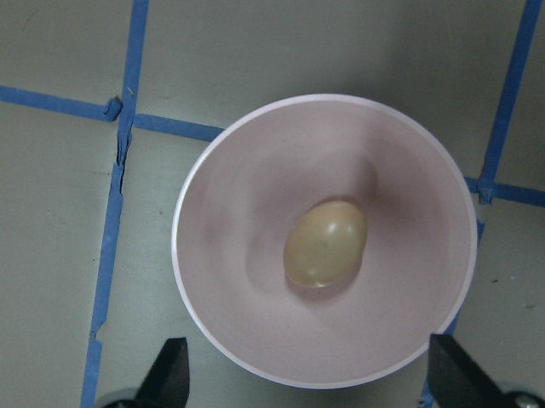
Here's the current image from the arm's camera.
How would the gripper need to translate, in its own coordinates, for its tips to touch the egg?
1.5 cm right, 2.8 cm up and 6.4 cm forward to reach the egg.
